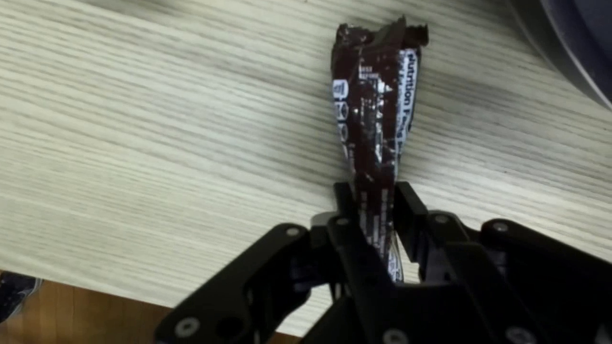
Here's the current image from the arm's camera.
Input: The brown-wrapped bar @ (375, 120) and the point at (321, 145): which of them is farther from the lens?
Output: point at (321, 145)
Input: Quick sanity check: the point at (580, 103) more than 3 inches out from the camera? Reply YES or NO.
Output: YES
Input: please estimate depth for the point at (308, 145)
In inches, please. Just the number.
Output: 6.7
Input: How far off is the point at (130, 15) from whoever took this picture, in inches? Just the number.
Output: 5.8
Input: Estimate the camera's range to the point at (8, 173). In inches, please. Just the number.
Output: 7.1
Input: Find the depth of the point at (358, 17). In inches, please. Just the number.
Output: 5.8
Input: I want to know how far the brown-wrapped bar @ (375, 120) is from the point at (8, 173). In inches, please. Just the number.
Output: 7.4
